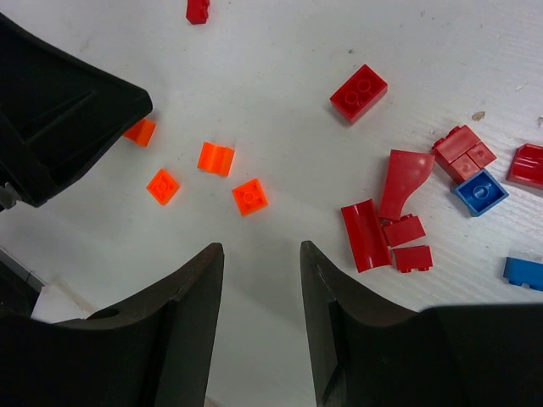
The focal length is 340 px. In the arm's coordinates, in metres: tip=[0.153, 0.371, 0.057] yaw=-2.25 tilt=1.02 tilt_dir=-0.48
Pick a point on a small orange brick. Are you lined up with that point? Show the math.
Small orange brick: at (163, 186)
Where the gripper would land if lowered vertically: (283, 248)
Offset right in the image ~ -0.074 m
Offset up in the image ~ 0.038 m
Image right, in the arm's axes = (cos(yaw), sin(yaw)) = (cos(-2.25), sin(-2.25)) = (-0.628, -0.778)
Image up, in the arm's axes = (-sin(yaw), cos(yaw)) = (0.778, -0.628)
Move = offset right * image right + offset up * image up = -0.074 * (-0.628, -0.778) + 0.038 * (0.778, -0.628) = (0.076, 0.034) m
Target = tip + move = (0.153, 0.371) + (0.076, 0.034) = (0.229, 0.405) m
Distance to move = sqrt(0.076**2 + 0.034**2) = 0.083 m
Lined up (within 0.02 m)? 0.083 >= 0.02, so no
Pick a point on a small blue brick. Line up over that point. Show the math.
Small blue brick: at (481, 192)
Where the gripper would land if lowered vertically: (283, 248)
Offset right in the image ~ 0.094 m
Offset up in the image ~ 0.023 m
Image right, in the arm's axes = (cos(yaw), sin(yaw)) = (cos(-2.25), sin(-2.25)) = (-0.628, -0.778)
Image up, in the arm's axes = (-sin(yaw), cos(yaw)) = (0.778, -0.628)
Move = offset right * image right + offset up * image up = 0.094 * (-0.628, -0.778) + 0.023 * (0.778, -0.628) = (-0.041, -0.088) m
Target = tip + move = (0.153, 0.371) + (-0.041, -0.088) = (0.112, 0.283) m
Distance to move = sqrt((-0.041)**2 + (-0.088)**2) = 0.097 m
Lined up before moving (within 0.02 m)? 0.097 >= 0.02, so no
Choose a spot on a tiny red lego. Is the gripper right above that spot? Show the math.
Tiny red lego: at (362, 91)
Where the gripper would land if lowered vertically: (283, 248)
Offset right in the image ~ 0.045 m
Offset up in the image ~ 0.075 m
Image right, in the arm's axes = (cos(yaw), sin(yaw)) = (cos(-2.25), sin(-2.25)) = (-0.628, -0.778)
Image up, in the arm's axes = (-sin(yaw), cos(yaw)) = (0.778, -0.628)
Move = offset right * image right + offset up * image up = 0.045 * (-0.628, -0.778) + 0.075 * (0.778, -0.628) = (0.030, -0.082) m
Target = tip + move = (0.153, 0.371) + (0.030, -0.082) = (0.183, 0.289) m
Distance to move = sqrt(0.030**2 + (-0.082)**2) = 0.087 m
Lined up (within 0.02 m)? 0.087 >= 0.02, so no
